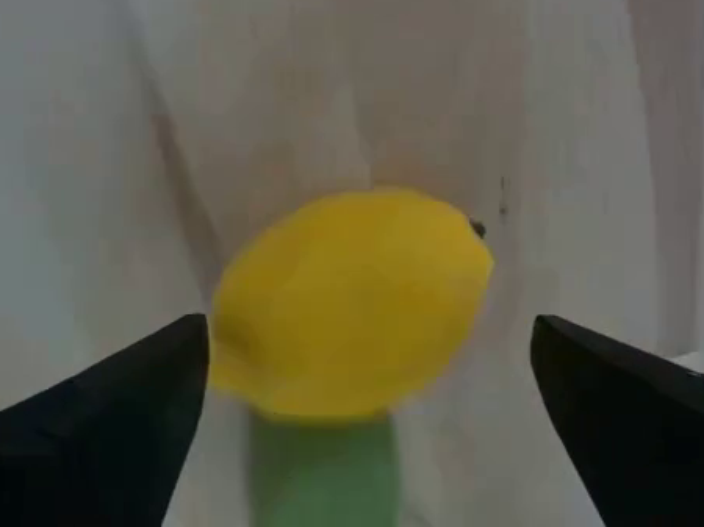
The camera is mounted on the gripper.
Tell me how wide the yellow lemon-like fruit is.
Side to side, the width of the yellow lemon-like fruit is about 6.8 centimetres.
